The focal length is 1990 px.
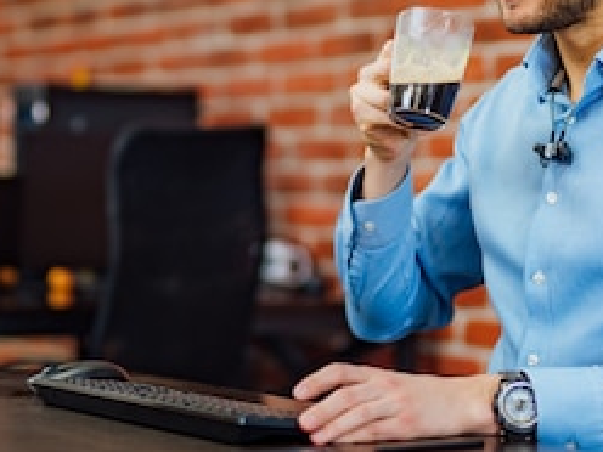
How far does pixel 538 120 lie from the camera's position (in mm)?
2266

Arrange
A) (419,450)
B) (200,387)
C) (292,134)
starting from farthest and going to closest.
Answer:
(292,134)
(200,387)
(419,450)

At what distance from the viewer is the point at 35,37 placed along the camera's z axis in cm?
602

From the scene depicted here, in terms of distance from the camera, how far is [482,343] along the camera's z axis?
13.1 ft

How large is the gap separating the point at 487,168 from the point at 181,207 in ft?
5.08

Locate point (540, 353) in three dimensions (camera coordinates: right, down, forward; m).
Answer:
(0.26, 0.14, 2.17)

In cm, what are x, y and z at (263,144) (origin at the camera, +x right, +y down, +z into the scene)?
(-7, -16, 394)

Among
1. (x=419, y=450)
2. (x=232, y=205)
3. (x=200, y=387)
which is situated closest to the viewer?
(x=419, y=450)

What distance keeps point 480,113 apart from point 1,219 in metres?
2.06

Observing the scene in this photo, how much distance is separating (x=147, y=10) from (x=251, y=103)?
0.63 metres

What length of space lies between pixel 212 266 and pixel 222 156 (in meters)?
0.21

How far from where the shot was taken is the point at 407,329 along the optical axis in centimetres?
236

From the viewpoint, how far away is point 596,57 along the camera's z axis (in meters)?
2.15

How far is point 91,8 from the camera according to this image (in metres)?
5.63

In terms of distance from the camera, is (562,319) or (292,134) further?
(292,134)

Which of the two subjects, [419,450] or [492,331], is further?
[492,331]

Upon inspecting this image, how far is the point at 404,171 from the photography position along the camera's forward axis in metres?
2.24

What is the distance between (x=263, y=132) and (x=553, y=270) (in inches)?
73.3

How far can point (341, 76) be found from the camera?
448 cm

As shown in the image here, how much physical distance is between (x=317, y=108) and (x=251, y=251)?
2.47ft

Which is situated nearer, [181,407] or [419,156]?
[181,407]

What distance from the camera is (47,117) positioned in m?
4.65

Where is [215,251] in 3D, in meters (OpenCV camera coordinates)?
(-0.17, 0.05, 3.85)
